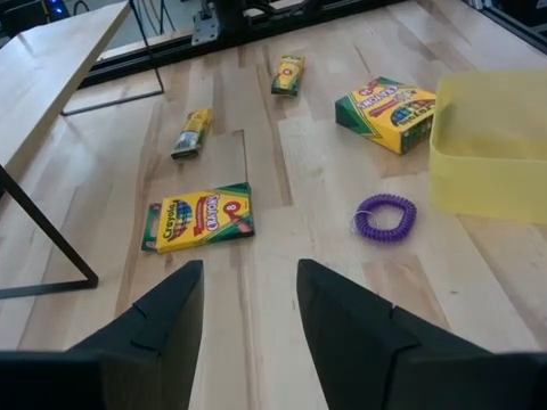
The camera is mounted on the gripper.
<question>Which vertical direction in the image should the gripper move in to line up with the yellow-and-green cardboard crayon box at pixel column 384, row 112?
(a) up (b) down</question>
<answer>(a) up</answer>
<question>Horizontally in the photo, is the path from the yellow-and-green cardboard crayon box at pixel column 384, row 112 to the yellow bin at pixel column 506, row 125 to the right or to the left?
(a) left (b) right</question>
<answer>(b) right</answer>
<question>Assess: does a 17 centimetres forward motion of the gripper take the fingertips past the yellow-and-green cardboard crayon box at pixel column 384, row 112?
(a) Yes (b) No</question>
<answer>(b) No</answer>
